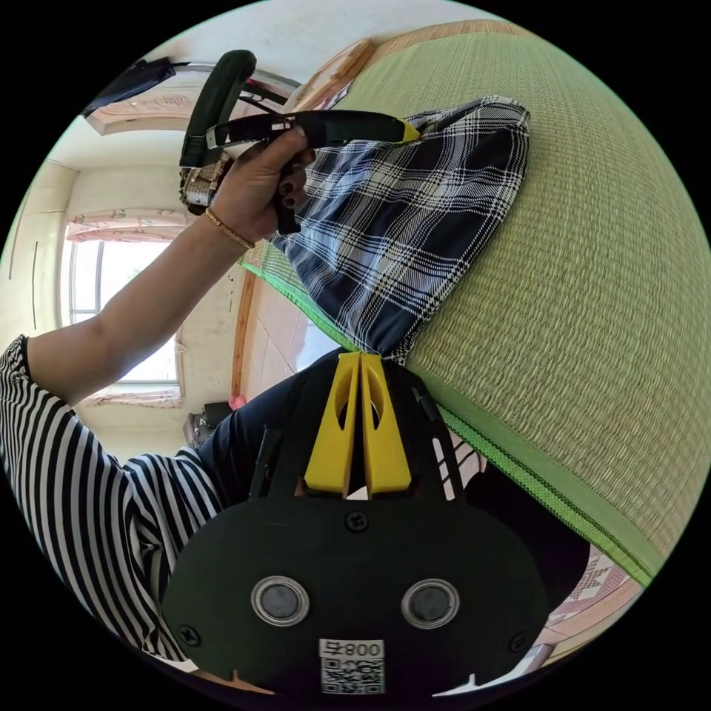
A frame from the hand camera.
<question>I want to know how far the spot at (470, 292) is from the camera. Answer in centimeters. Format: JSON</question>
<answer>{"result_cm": 13.0}</answer>
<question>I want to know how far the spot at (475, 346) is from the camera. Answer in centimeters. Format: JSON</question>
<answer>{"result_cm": 12.8}</answer>
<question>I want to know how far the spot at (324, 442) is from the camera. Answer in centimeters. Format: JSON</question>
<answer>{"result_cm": 7.1}</answer>
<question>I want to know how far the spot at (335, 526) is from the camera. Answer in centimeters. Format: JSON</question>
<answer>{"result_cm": 4.3}</answer>
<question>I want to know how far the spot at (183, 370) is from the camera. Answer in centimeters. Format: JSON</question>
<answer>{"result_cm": 242.7}</answer>
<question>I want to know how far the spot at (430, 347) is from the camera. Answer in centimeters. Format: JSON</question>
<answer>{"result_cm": 15.3}</answer>
